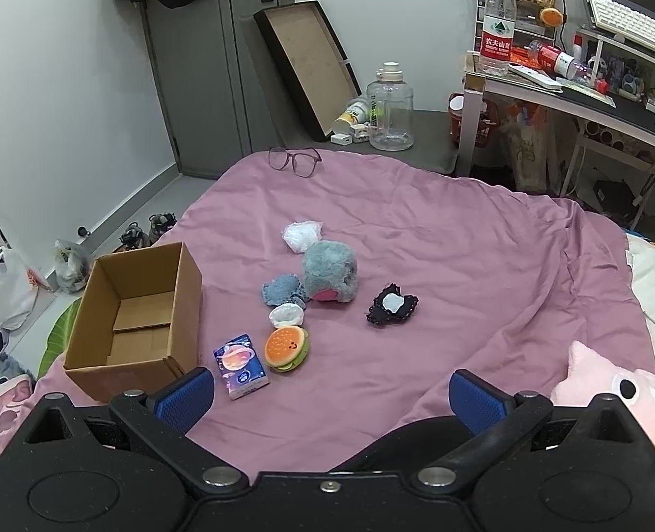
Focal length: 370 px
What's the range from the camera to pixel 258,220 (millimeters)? About 683 millimeters
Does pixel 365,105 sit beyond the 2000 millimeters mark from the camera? No
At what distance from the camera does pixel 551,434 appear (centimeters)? About 7.4 centimeters
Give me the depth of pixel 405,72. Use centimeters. About 110.3 centimeters
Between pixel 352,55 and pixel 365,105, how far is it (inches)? About 9.7 inches
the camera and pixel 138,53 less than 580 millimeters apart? No
